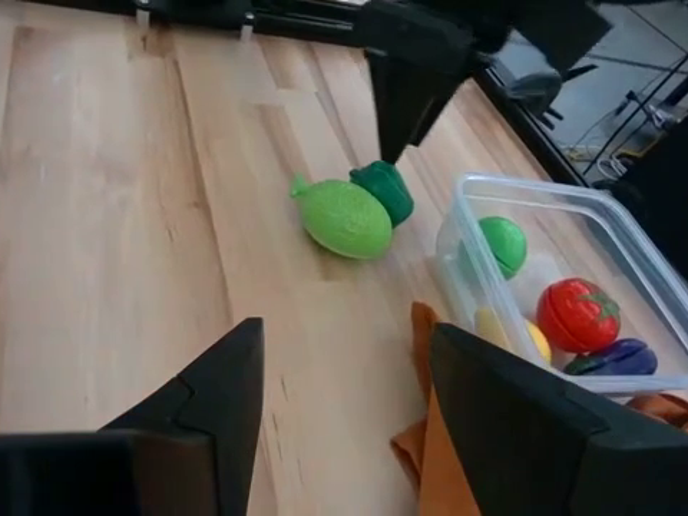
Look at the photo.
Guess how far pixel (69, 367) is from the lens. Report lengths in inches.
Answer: 9.2 in.
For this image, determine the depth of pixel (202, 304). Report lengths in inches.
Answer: 11.3 in.
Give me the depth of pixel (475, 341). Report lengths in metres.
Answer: 0.097 m.
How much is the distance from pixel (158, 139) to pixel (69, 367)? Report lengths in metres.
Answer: 0.199 m.
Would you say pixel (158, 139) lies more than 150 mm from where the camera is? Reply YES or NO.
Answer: YES.
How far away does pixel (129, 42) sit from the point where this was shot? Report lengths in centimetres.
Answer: 42.6 cm.
